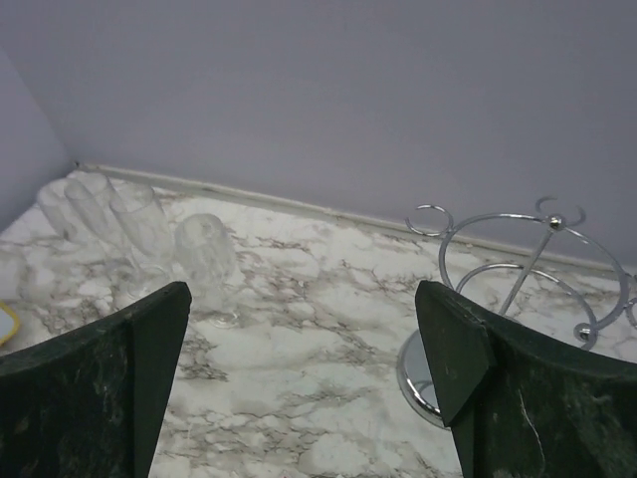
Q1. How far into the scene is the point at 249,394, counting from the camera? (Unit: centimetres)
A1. around 52 centimetres

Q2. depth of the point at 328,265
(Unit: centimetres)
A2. around 66 centimetres

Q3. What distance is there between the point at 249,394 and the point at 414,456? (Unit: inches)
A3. around 9 inches

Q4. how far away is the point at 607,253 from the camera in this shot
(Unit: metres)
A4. around 0.62 metres

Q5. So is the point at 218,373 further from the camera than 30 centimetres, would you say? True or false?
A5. true

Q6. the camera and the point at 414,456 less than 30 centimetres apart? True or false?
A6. false

